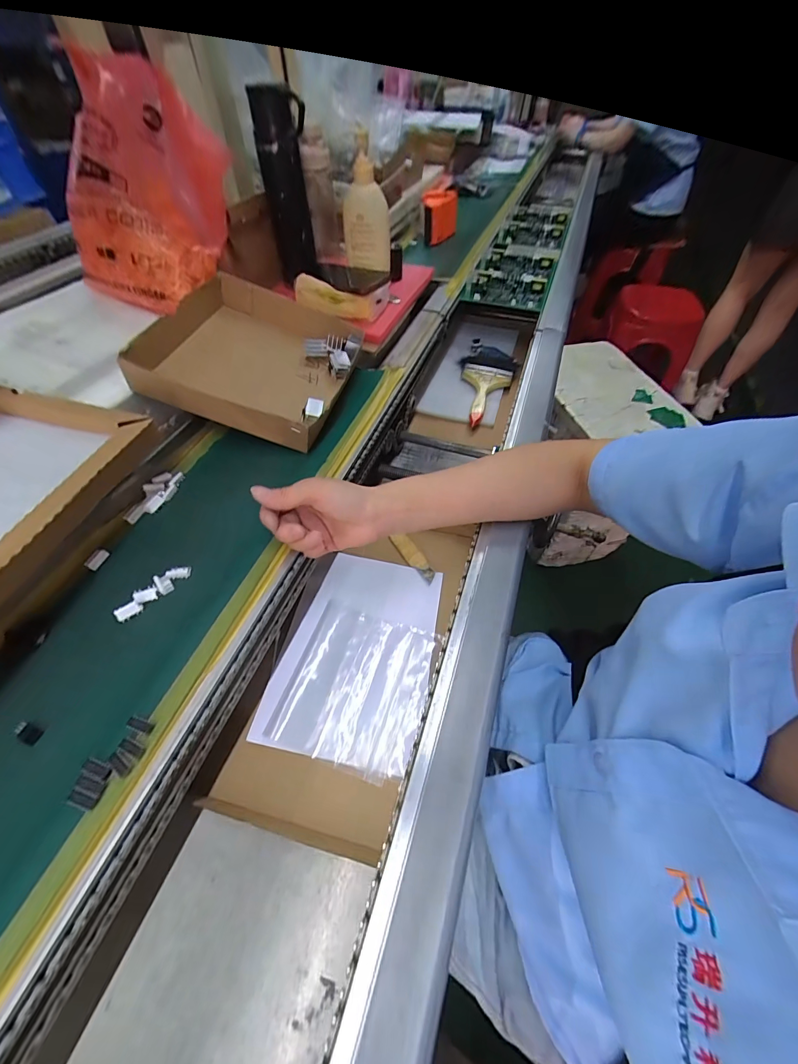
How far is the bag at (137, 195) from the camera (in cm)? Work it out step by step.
Edges: (145, 57), (147, 310)
Physical size: about 32.3 cm
Size in pixels = sqrt((147 - 145)^2 + (310 - 57)^2) = 253 px
Focal length: about 380 px
Depth = focal length * physical size / size in pixels = 380 * 32.3 / 253 = 48.5 cm
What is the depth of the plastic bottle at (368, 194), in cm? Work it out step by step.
Edges: (360, 131), (369, 271)
Physical size: about 21.6 cm
Size in pixels = sqrt((369 - 360)^2 + (271 - 131)^2) = 140 px
Depth = focal length * physical size / size in pixels = 380 * 21.6 / 140 = 58.6 cm
